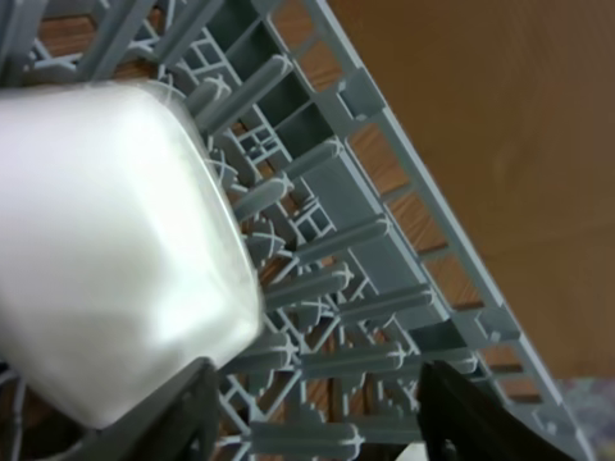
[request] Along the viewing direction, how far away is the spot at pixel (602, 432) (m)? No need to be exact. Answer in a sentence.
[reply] The image puts the spot at pixel (602, 432) at a depth of 0.55 metres.
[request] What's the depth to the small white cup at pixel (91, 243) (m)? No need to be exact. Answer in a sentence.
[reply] Relative to the camera, the small white cup at pixel (91, 243) sits at a depth of 0.10 metres.
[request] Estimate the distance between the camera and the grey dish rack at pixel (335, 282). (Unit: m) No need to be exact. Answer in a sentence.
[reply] The camera is separated from the grey dish rack at pixel (335, 282) by 0.21 metres.
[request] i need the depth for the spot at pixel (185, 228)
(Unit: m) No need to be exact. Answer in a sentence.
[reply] Seen from the camera, the spot at pixel (185, 228) lies at a depth of 0.12 metres.
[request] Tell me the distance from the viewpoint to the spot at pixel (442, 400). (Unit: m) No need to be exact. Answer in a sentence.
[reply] In this image, the depth of the spot at pixel (442, 400) is roughly 0.08 metres.
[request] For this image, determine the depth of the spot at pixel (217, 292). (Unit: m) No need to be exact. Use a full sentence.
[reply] The camera's distance to the spot at pixel (217, 292) comes out to 0.12 metres.
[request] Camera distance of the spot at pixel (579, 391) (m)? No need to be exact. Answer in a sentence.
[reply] From the viewpoint of this photo, the spot at pixel (579, 391) is 0.54 metres away.
